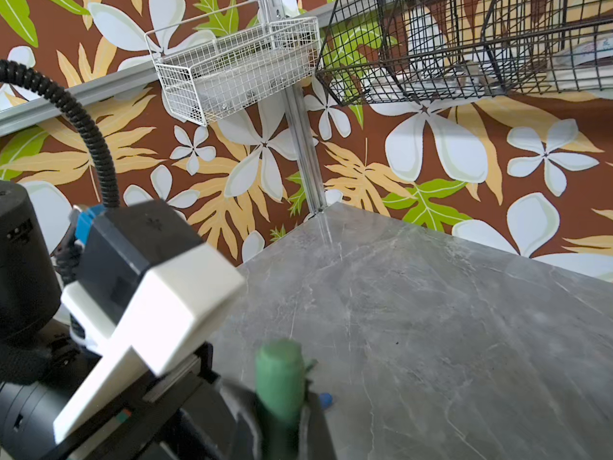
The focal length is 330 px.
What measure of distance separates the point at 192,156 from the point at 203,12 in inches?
10.08

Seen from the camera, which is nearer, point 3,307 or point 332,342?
point 3,307

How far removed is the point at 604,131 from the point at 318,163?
53.0cm

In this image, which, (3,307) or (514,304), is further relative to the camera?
(514,304)

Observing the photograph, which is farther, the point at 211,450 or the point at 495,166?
the point at 495,166

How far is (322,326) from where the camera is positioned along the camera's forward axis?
0.52 metres

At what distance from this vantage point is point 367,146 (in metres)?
0.69

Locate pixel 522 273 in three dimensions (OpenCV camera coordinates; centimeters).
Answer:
(31.4, 6.0, 52.1)

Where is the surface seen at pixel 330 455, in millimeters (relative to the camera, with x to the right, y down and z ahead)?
(5, 46, 72)

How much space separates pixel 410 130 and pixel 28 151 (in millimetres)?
641

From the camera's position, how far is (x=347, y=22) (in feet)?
1.83

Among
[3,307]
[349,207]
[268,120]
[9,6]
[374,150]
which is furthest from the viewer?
[349,207]

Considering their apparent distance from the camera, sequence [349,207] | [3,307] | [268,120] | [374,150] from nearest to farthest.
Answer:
[3,307] < [374,150] < [268,120] < [349,207]

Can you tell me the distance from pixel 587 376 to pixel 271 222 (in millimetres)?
618

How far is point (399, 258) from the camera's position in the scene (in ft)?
2.02

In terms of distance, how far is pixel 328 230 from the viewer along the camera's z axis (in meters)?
0.75

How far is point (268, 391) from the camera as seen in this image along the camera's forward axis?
3.22 inches

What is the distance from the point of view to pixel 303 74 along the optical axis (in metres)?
0.60

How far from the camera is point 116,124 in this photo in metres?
0.56

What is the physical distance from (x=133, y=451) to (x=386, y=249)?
0.57m

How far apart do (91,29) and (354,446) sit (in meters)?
0.68

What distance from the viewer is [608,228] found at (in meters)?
0.46

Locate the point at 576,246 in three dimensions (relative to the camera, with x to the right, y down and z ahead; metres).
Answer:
(0.363, 0.021, 0.491)
